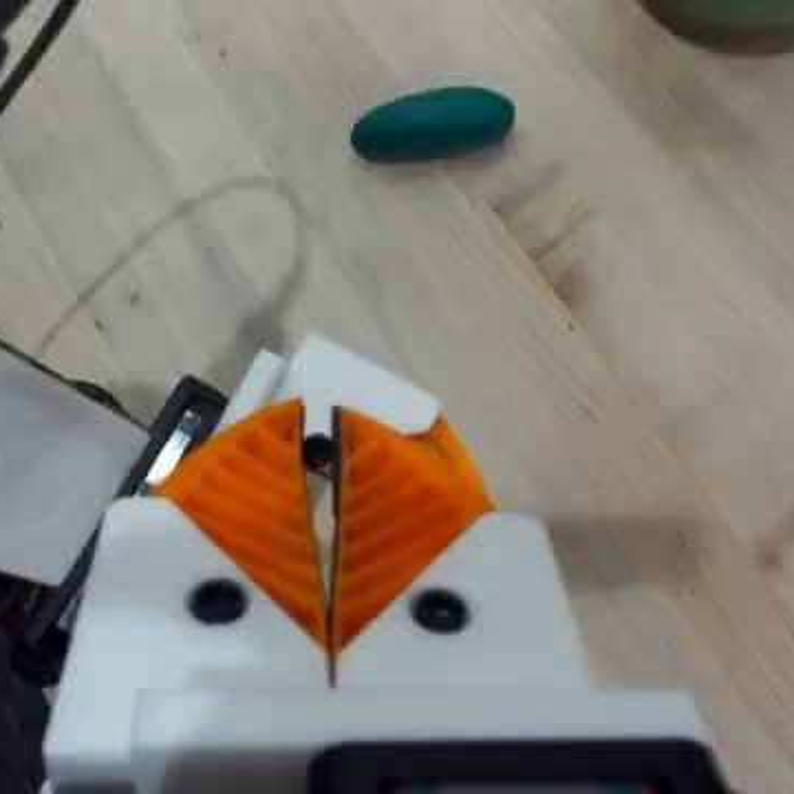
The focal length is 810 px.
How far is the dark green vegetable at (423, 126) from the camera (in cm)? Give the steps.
Physical span ≈ 9.2 cm
Edge pixels: (351, 141), (515, 108)
Apparent span = √((515 − 351)² + (141 − 108)²) = 167 px
Depth = focal length × physical span / apparent span = 810 × 9.2 / 167 = 44.6 cm
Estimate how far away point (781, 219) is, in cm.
43.6
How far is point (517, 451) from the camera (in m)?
0.44
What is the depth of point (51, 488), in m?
0.24
